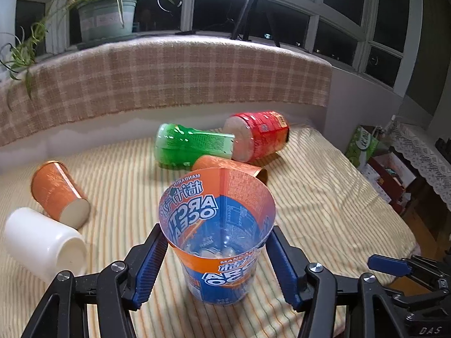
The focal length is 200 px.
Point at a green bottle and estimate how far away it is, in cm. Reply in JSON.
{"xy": [189, 146], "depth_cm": 27.7}
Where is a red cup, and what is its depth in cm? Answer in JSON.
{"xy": [256, 137], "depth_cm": 28.3}
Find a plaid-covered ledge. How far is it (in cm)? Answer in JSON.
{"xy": [151, 79], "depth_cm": 30.5}
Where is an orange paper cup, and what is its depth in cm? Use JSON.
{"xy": [59, 194], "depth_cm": 17.9}
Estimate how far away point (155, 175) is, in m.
0.30
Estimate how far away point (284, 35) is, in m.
1.00
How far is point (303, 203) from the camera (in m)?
0.28
